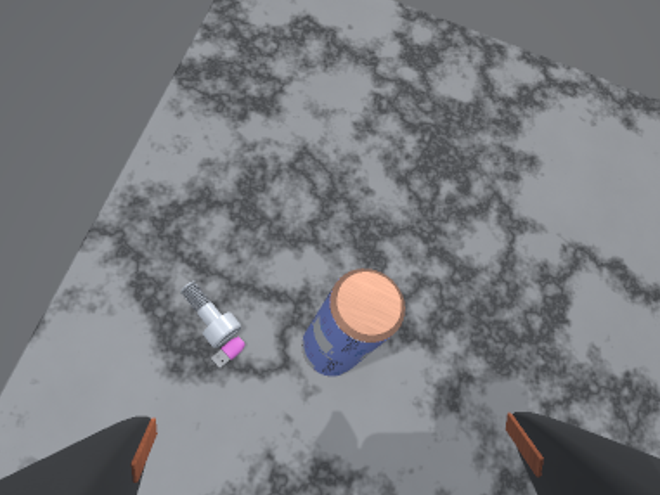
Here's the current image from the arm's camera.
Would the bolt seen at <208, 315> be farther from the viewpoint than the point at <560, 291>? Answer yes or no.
no
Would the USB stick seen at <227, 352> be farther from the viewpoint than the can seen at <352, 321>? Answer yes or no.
yes
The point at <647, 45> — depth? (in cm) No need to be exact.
202
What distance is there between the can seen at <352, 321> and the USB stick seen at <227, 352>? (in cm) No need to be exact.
15
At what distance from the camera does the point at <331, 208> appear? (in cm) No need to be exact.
55
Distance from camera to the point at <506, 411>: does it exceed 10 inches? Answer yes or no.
yes
